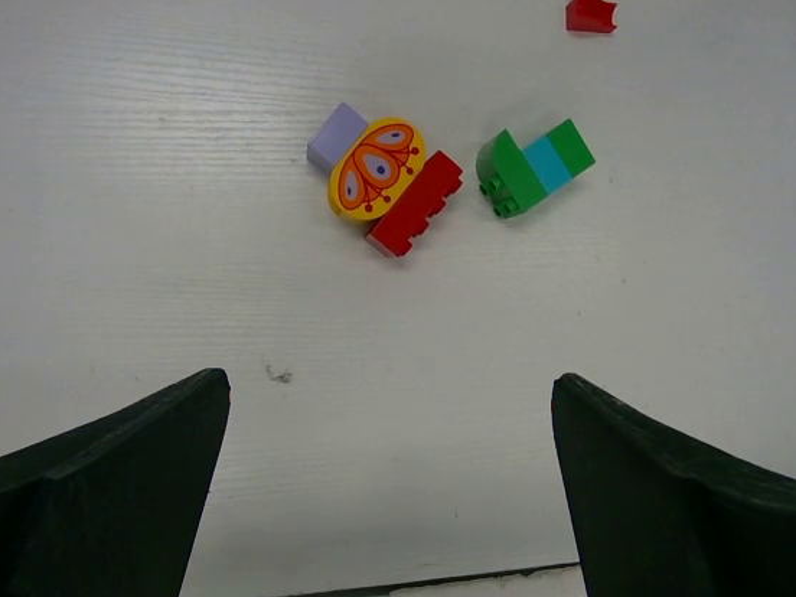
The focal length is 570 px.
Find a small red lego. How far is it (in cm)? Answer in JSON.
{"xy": [591, 13], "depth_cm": 35.4}
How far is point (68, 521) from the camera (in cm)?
8.0
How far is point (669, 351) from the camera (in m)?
0.390
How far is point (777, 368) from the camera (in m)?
0.408
